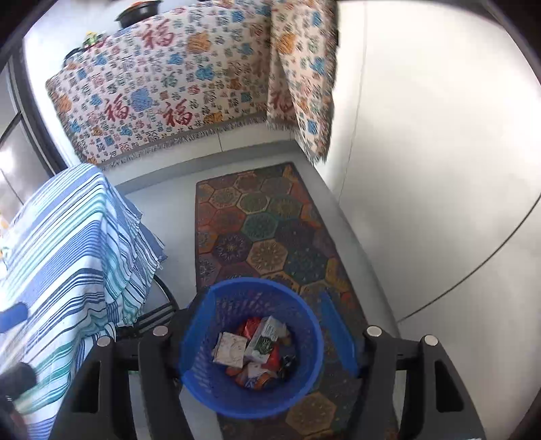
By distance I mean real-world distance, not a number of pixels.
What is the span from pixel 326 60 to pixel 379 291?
666 mm

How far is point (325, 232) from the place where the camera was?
2.276 feet

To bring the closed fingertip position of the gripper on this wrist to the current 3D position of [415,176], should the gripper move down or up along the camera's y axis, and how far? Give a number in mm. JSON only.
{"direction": "up", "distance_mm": 132}

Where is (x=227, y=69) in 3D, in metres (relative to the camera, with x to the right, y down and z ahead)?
(-0.141, -0.584, 0.564)

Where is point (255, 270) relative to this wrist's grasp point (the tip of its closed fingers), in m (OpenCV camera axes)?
(-0.037, 0.077, 0.501)

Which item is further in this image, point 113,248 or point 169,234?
point 169,234

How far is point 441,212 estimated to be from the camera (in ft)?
0.797

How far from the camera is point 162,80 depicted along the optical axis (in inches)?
20.54

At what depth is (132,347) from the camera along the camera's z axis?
61mm

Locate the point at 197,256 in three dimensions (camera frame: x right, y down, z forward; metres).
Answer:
(-0.236, 0.079, 0.673)

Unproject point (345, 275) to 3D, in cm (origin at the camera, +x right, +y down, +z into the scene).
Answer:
(23.8, 12.7, 59.5)

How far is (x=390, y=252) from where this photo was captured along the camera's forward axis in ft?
1.334

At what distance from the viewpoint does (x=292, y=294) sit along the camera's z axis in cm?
33.5

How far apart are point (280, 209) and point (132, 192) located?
0.763 meters

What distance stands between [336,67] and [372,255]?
0.493 meters

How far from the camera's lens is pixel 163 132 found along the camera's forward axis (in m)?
0.694

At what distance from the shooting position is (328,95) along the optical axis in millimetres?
456

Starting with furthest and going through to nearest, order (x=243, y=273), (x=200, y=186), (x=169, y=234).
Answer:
1. (x=200, y=186)
2. (x=169, y=234)
3. (x=243, y=273)

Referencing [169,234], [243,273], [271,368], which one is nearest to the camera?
[271,368]

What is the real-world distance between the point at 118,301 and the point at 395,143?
22.47 inches

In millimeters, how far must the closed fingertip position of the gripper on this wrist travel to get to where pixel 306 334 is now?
267

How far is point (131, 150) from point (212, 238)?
54.4cm

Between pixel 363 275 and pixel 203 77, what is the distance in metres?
0.871

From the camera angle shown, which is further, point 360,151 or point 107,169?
point 107,169

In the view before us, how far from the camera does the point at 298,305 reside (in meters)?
0.336

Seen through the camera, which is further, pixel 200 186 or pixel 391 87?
pixel 200 186

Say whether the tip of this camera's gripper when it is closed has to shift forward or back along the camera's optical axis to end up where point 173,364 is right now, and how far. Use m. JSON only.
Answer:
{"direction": "back", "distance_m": 0.072}
